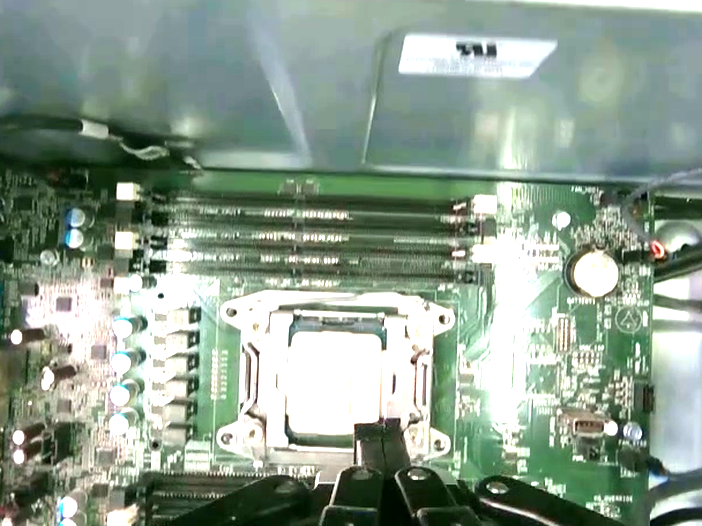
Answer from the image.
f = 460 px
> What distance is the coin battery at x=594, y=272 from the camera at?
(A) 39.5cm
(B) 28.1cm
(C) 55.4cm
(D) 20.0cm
(D)
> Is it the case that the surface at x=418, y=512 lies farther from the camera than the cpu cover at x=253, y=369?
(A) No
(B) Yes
(A)
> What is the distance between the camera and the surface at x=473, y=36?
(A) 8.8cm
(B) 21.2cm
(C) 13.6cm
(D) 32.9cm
(A)
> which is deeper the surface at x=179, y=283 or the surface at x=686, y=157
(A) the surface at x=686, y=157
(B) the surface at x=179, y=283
(B)
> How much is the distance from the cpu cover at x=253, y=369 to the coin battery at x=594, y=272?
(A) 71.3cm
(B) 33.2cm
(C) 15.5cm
(C)
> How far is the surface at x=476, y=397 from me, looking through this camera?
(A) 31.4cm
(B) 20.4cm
(B)
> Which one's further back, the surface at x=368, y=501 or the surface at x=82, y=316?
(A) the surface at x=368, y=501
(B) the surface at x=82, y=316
(B)
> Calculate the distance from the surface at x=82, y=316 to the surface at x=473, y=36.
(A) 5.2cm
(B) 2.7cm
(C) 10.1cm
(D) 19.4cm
(D)
